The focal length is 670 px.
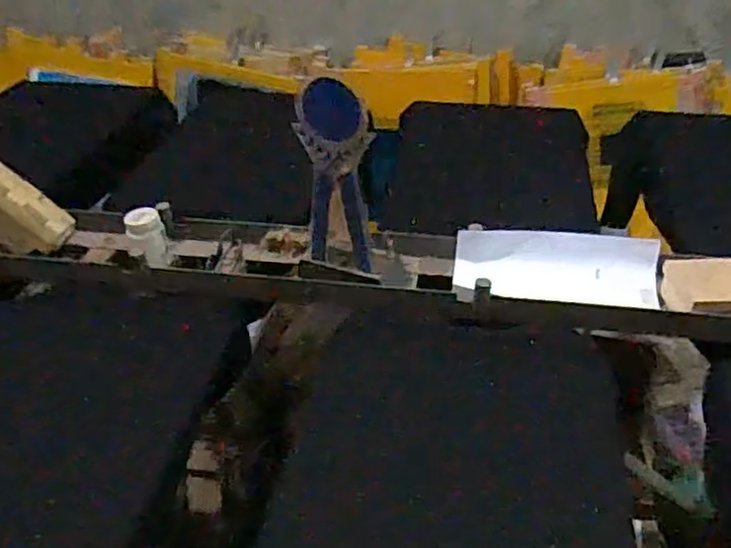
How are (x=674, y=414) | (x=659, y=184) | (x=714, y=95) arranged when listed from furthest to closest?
(x=714, y=95) → (x=659, y=184) → (x=674, y=414)

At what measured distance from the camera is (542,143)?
162.8 centimetres

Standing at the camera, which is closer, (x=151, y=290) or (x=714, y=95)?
(x=151, y=290)

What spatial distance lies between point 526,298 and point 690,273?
0.842 feet

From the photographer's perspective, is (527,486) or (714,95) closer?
(527,486)

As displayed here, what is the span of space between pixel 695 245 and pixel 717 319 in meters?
0.806

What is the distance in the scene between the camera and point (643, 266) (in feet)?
3.571

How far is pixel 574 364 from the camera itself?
3.532 feet

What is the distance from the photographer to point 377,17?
8.050 feet

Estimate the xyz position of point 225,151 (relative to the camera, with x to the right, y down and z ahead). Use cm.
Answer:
(-37.6, -32.9, 182.6)

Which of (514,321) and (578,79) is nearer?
(514,321)

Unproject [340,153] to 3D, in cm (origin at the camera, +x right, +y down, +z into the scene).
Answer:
(-3.7, -17.7, 99.5)

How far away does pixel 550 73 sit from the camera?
7.557ft

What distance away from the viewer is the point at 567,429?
1066 millimetres

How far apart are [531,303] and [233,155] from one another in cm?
104.0

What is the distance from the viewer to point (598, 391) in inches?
41.86

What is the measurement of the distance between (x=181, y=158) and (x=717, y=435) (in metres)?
1.405

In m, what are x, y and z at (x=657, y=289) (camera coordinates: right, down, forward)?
(0.473, 0.026, 1.066)

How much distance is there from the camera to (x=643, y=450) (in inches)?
40.24

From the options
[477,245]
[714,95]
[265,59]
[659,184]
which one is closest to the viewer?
[477,245]

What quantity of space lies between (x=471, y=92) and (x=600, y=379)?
1.501m

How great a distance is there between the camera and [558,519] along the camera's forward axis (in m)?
1.031

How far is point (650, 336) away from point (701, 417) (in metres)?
0.142
